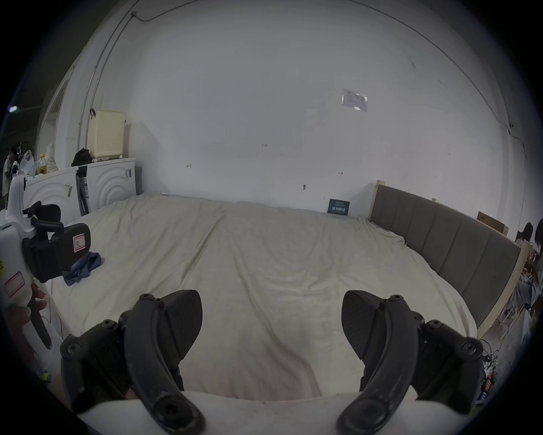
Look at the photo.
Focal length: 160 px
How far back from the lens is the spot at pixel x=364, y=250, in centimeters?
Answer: 63.8
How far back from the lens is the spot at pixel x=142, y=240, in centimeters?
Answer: 50.7
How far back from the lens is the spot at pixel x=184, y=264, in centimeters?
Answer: 43.9
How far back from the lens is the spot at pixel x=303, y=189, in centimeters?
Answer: 122.5
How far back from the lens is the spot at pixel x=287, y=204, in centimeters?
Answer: 127.0
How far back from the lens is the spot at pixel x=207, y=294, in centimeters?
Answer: 36.2
